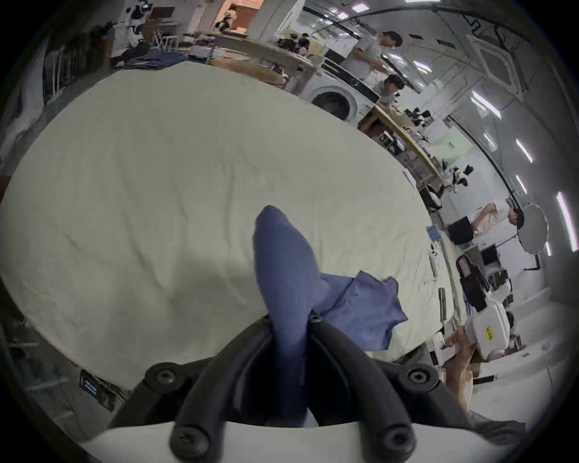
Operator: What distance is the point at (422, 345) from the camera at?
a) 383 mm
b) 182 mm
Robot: a)
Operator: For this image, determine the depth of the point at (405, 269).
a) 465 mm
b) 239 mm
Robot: a)
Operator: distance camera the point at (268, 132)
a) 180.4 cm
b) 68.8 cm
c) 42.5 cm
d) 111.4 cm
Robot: c)
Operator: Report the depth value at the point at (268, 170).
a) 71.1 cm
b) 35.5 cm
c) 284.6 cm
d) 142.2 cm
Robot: b)
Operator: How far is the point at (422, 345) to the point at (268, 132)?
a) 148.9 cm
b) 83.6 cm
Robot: b)
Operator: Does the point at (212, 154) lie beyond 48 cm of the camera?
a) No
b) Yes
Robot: a)
